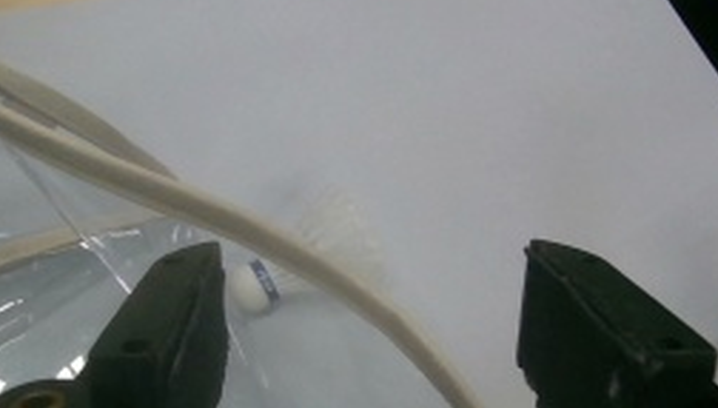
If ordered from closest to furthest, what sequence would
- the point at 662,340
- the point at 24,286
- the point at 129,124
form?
the point at 662,340 < the point at 24,286 < the point at 129,124

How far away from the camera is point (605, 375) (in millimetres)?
76

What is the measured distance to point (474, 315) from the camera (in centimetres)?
39.7

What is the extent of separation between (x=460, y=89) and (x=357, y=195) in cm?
13.2

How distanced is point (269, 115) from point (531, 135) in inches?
8.08

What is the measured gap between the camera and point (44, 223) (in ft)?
1.04

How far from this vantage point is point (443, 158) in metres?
0.44

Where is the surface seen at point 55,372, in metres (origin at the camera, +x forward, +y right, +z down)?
(0.288, -0.150, 0.082)

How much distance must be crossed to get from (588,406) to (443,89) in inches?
15.89

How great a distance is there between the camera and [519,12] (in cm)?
53.6

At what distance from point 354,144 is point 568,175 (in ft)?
0.57

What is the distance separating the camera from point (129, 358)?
0.211 feet

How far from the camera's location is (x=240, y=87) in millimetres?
400

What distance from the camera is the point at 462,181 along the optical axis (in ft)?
1.44

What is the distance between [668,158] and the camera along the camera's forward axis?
0.53m

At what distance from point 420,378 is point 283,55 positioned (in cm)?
22.9

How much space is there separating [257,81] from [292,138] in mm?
45

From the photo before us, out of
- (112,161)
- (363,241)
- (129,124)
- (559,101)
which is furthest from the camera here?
(559,101)

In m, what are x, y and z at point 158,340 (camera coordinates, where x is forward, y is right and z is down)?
(0.068, -0.023, 0.015)

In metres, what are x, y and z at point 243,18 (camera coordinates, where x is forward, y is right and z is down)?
(0.423, -0.079, -0.124)

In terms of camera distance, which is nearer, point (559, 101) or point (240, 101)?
point (240, 101)

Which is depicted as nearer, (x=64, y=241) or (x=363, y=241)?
(x=64, y=241)
